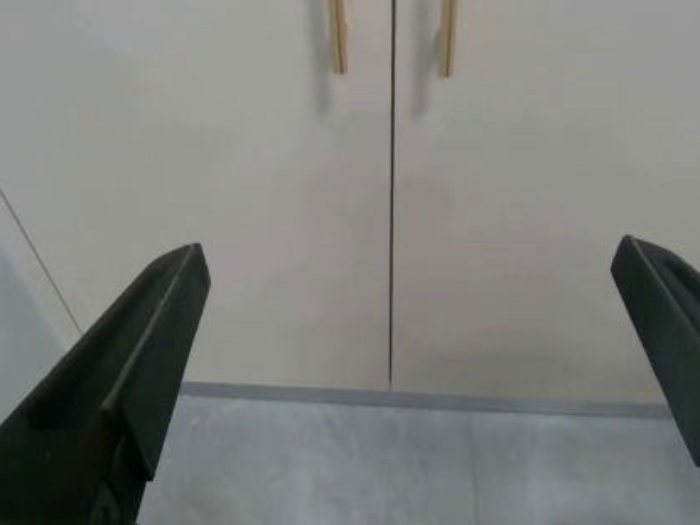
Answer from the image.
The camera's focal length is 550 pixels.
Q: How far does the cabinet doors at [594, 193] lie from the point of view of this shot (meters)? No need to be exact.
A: 0.47m
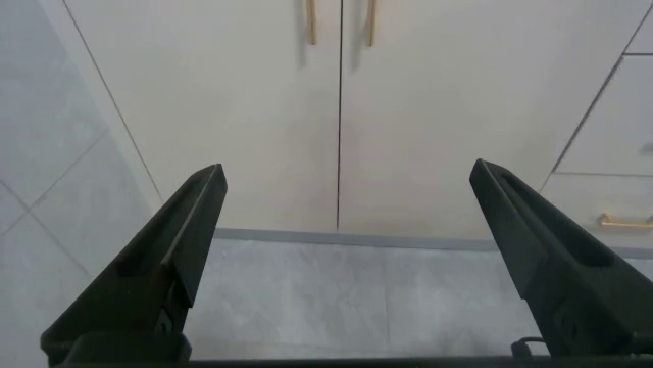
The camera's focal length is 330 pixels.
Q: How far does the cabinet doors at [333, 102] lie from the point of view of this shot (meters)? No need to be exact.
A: 0.51m
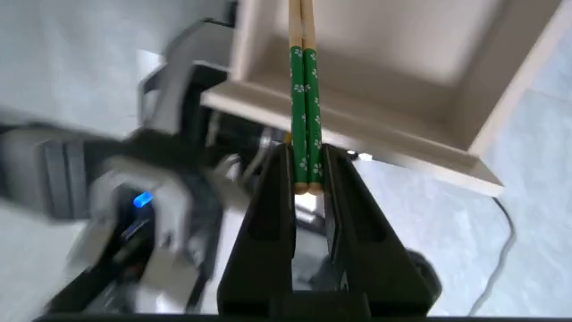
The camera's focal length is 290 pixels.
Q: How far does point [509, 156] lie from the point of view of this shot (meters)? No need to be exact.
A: 0.80m
